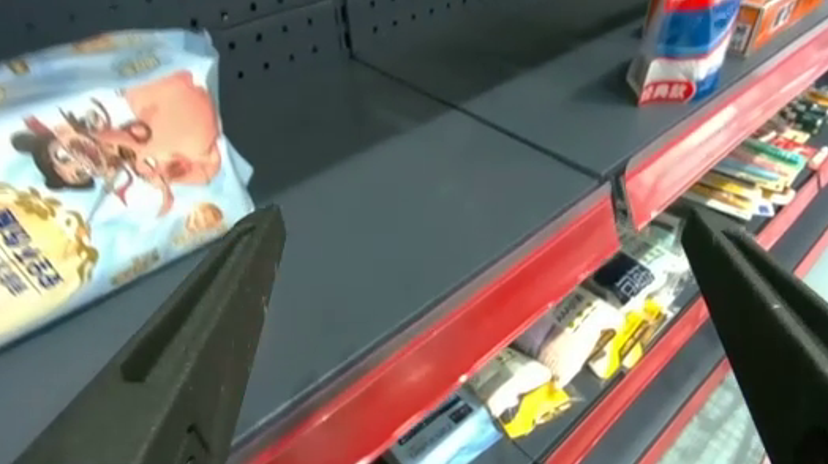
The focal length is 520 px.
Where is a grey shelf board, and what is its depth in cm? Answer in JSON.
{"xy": [416, 193], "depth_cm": 33.2}
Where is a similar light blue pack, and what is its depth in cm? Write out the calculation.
Pixel: (79, 177)
Edge pixels: (32, 53), (104, 294)
Size in the image = √((104 − 32)² + (294 − 53)²) = 252 px
Physical size ≈ 12.2 cm
Depth = focal length × physical size ÷ size in the image = 520 × 12.2 ÷ 252 = 25.2 cm
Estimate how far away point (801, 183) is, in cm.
96.8
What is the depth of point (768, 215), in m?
0.91
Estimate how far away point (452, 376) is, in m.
0.27
